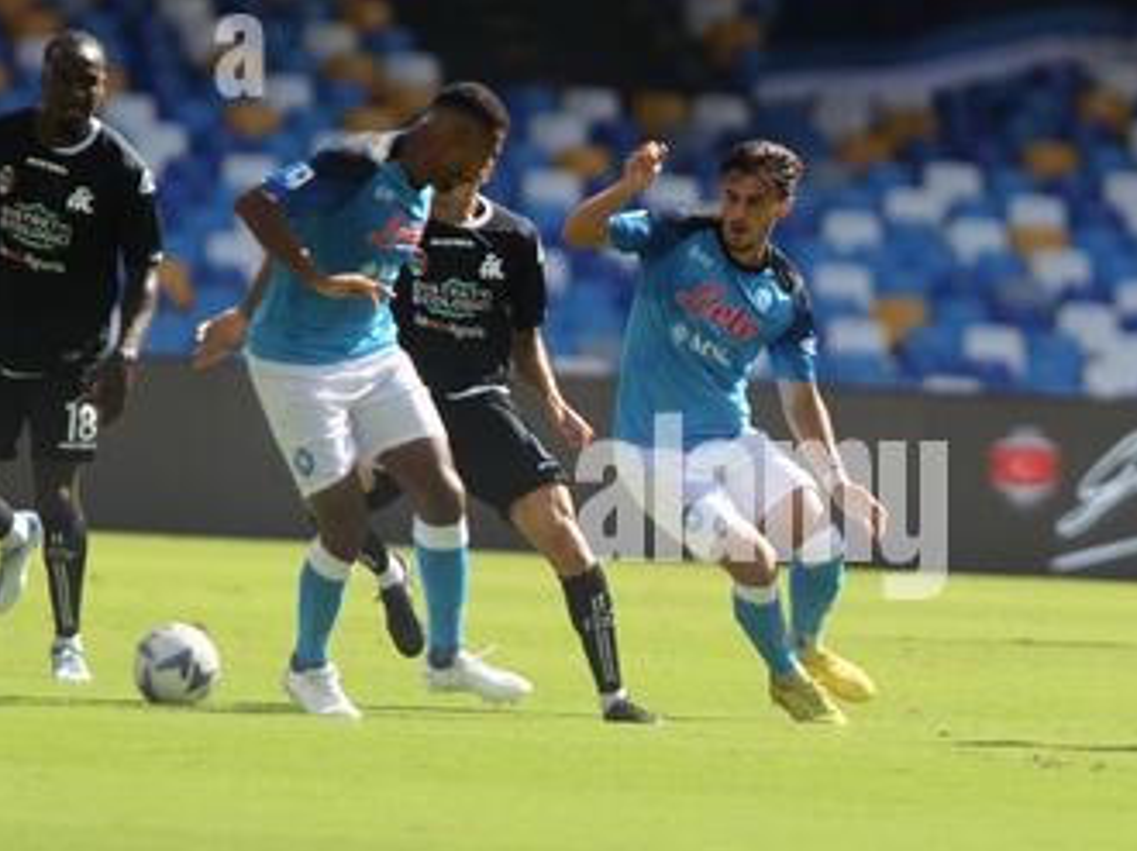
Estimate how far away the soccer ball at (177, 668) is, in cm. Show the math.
Edge pixels: (133, 665), (221, 665)
Actual size ~ 29.9 cm
Size in pixels = 221 - 133 = 88 px
Focal length ~ 3750 px
Depth = focal length * actual size / size in pixels = 3750 * 29.9 / 88 = 1274.1 cm
